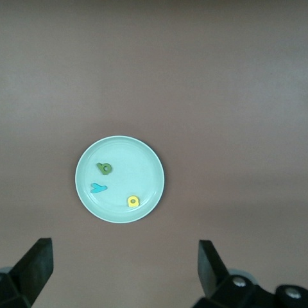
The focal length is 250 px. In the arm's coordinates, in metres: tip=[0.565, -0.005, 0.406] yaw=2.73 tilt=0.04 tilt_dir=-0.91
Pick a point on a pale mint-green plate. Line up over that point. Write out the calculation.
Pale mint-green plate: pixel (149, 164)
Going straight down, the gripper lands at: (143, 164)
Error right in the image ≈ 0.013 m
Error up in the image ≈ 0.000 m
Image right, in the arm's axes = (cos(yaw), sin(yaw)) = (cos(2.73), sin(2.73)) = (-0.916, 0.400)
Image up, in the arm's axes = (-sin(yaw), cos(yaw)) = (-0.400, -0.916)
Move = error right × image right + error up × image up = 0.013 × (-0.916, 0.400) + 0.000 × (-0.400, -0.916) = (-0.012, 0.005) m
New position = tip + move = (0.565, -0.005) + (-0.012, 0.005) = (0.553, 0.000) m
Length of the move = √((-0.012)² + 0.005²) = 0.013 m
Lined up to begin with (within 0.02 m)? 0.013 < 0.02, so yes
